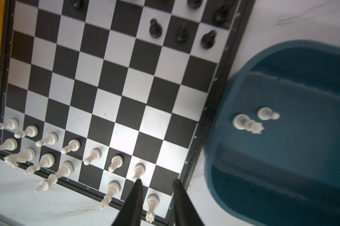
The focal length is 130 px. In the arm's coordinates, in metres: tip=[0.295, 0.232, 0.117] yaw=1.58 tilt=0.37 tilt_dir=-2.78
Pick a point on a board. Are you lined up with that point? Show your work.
Board: pixel (113, 85)
Where the gripper would land: (163, 142)
Gap right in the picture ≈ -0.068 m
Gap up in the picture ≈ 0.073 m
Picture right, in the arm's axes = (cos(yaw), sin(yaw)) = (cos(1.58), sin(1.58)) = (-0.009, 1.000)
Picture up, in the arm's axes = (-sin(yaw), cos(yaw)) = (-1.000, -0.009)
Move = gap right × picture right + gap up × picture up = -0.068 × (-0.009, 1.000) + 0.073 × (-1.000, -0.009) = (-0.072, -0.069) m
Goal = tip + move = (0.295, 0.232) + (-0.072, -0.069) = (0.223, 0.163) m
Length of the move = √((-0.072)² + (-0.069)²) = 0.100 m
Lined up (within 0.02 m)? 0.100 ≥ 0.02, so no
